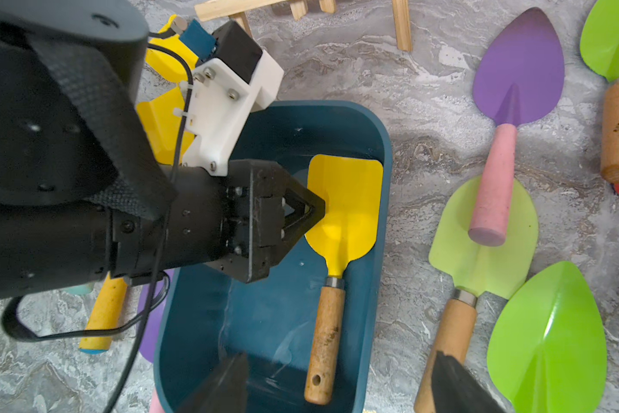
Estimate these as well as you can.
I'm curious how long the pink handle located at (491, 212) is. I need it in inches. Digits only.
4.1

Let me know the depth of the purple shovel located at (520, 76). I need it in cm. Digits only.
26.8

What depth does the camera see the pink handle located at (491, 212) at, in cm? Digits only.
21.4

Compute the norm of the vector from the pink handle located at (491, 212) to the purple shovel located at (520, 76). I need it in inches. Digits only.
5.5

